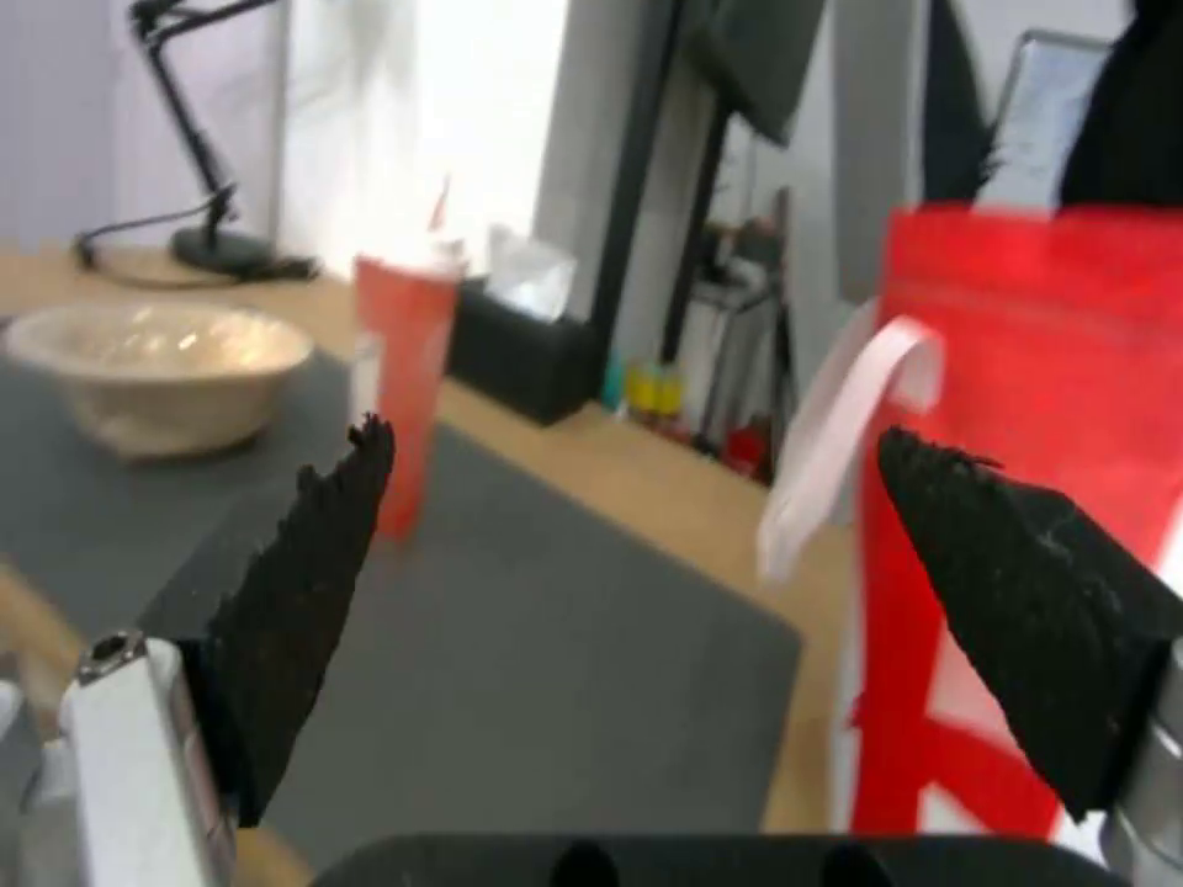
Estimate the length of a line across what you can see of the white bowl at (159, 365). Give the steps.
Real span ~ 13.3 cm
Opposite edges: (157, 302), (163, 456)
Apparent span = sqrt((163 - 157)**2 + (456 - 302)**2) = 154 px
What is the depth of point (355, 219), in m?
1.047
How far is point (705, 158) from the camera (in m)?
1.423
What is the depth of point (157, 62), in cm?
89.8
